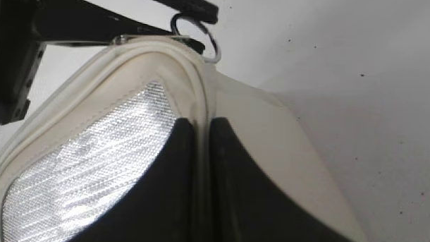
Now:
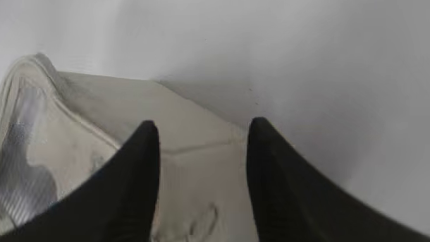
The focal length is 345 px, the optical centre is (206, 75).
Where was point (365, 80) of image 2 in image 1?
out of view
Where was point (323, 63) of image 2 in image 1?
out of view
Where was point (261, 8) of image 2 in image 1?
out of view
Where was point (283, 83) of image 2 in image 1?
out of view
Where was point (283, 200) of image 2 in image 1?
on the gripper
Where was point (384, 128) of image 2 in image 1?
out of view
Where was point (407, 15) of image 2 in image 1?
out of view
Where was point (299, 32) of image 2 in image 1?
out of view
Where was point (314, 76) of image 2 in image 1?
out of view
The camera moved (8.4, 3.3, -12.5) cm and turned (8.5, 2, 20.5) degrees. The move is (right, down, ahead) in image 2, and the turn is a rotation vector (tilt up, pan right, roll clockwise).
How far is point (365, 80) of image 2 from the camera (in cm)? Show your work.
Same point in image 1: out of view, so can't triangulate
Depth: about 22.2 cm
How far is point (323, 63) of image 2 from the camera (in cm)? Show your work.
Same point in image 1: out of view, so can't triangulate
Depth: about 24.0 cm
